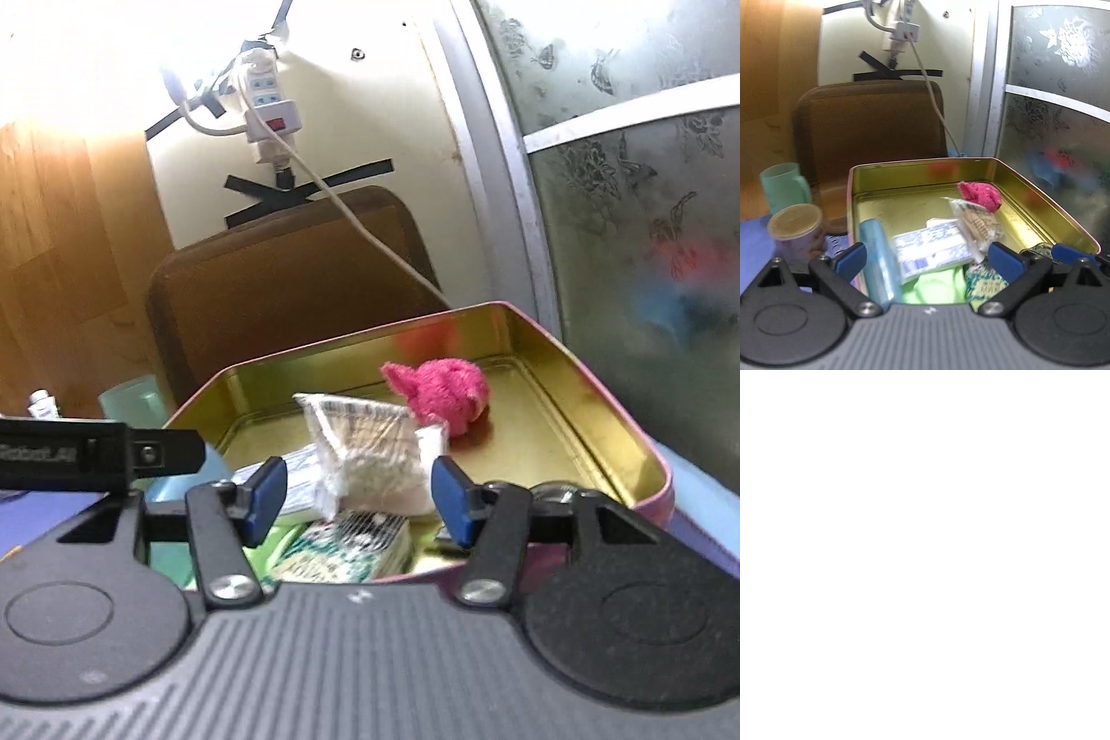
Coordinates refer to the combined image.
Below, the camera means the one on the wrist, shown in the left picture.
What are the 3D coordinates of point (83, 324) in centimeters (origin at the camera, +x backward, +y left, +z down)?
(-50.4, 40.5, -6.5)

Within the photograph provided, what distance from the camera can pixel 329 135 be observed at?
50.6cm

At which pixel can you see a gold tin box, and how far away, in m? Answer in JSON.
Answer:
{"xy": [586, 376], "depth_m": 0.218}

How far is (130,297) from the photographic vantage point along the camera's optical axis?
20.04 inches

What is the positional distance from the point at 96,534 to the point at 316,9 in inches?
26.24

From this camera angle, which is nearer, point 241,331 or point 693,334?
point 693,334

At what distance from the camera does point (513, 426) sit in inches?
12.55

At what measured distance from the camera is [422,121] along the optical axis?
1.711 ft

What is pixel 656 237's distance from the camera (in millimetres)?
324

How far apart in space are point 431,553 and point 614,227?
0.37 metres

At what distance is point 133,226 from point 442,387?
0.46 meters

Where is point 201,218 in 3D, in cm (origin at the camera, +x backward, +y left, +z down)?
(-50.4, 22.0, -19.9)

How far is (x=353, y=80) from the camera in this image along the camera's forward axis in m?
0.49

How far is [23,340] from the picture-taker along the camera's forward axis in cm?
48.7

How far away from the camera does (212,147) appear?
0.48m

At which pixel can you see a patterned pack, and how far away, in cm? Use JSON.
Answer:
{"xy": [347, 549], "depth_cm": 20.5}

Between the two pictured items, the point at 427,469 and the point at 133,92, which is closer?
the point at 427,469

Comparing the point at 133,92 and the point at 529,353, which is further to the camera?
the point at 133,92

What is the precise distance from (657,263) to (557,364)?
18.8 centimetres
